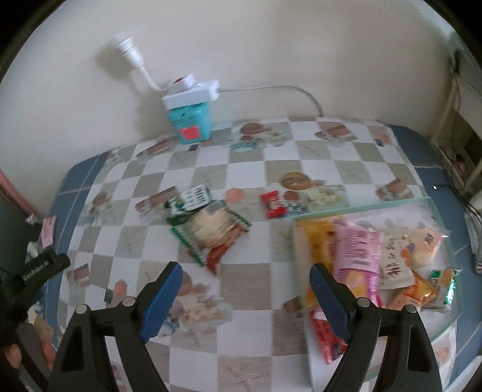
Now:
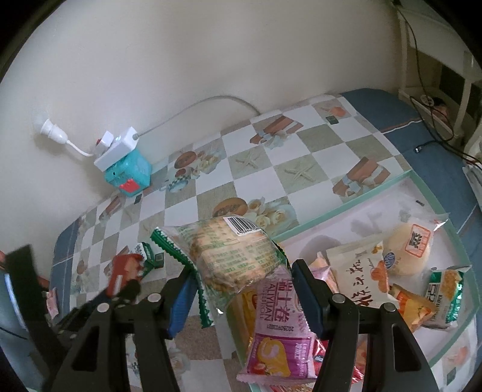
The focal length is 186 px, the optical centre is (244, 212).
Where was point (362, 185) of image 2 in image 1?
[394, 197]
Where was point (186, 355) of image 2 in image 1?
[230, 304]
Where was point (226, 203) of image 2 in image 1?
[293, 175]
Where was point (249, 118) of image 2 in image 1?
[314, 116]
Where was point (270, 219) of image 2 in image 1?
[330, 197]
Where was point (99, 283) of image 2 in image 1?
[124, 218]
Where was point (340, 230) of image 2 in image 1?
[378, 221]
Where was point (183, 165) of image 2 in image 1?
[250, 133]
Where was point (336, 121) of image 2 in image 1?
[382, 145]
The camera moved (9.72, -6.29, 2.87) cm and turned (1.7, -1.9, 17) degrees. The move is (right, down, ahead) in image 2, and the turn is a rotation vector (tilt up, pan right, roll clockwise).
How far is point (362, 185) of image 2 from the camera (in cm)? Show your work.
Match in image 1: (394, 197)
Lens distortion: too large to triangulate
Depth ≈ 21.3 cm
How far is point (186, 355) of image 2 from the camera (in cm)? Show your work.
Match in image 1: (230, 304)
Lens distortion: too large to triangulate
Depth ≈ 17.3 cm
